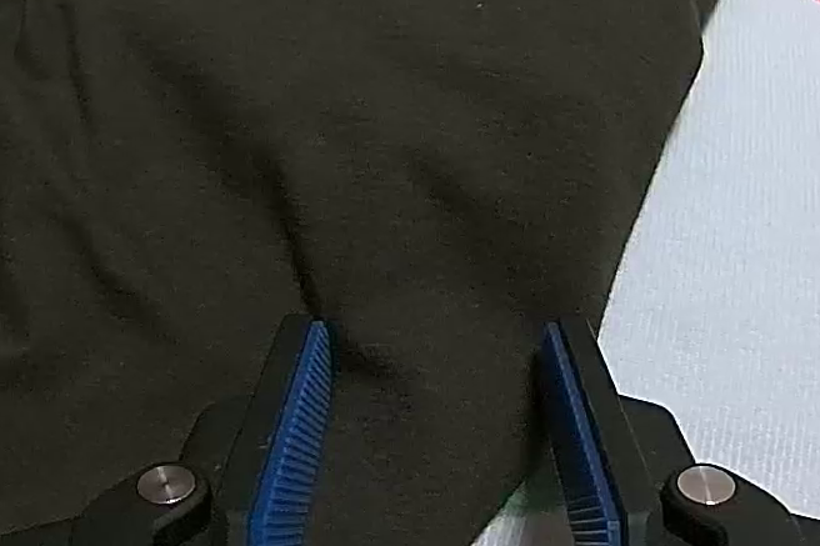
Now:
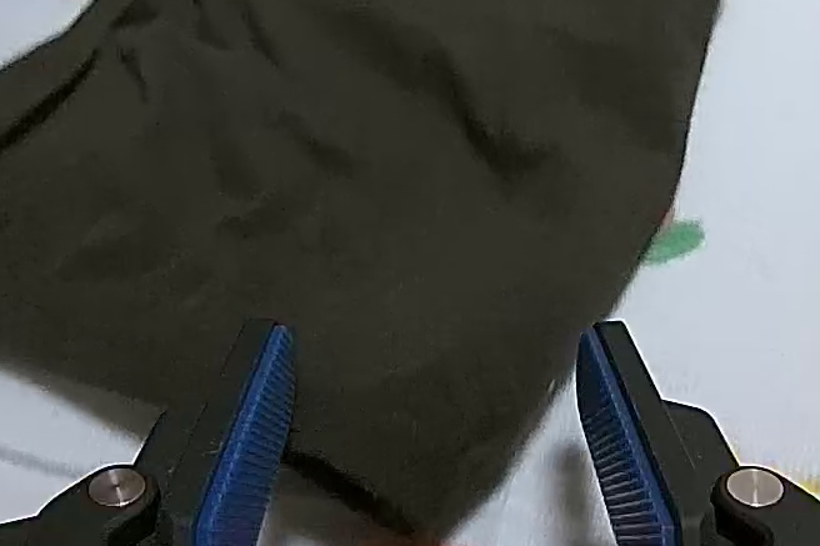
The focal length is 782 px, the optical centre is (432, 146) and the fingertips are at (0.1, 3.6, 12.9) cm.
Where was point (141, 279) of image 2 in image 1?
out of view
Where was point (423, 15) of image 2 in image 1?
[290, 59]
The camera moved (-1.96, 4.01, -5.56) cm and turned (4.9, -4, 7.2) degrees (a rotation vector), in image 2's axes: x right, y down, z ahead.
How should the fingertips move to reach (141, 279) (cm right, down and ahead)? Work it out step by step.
In image 1: out of view, so can't triangulate
Depth by eye ~ 17.2 cm
Right of the camera ~ -6.8 cm
Down from the camera ~ 3.1 cm
Offset = (right, down, depth) - fingertips = (-6.8, 3.1, 17.2) - (0.1, 3.6, 12.9) = (-6.9, -0.5, 4.3) cm
Between the fingers? no
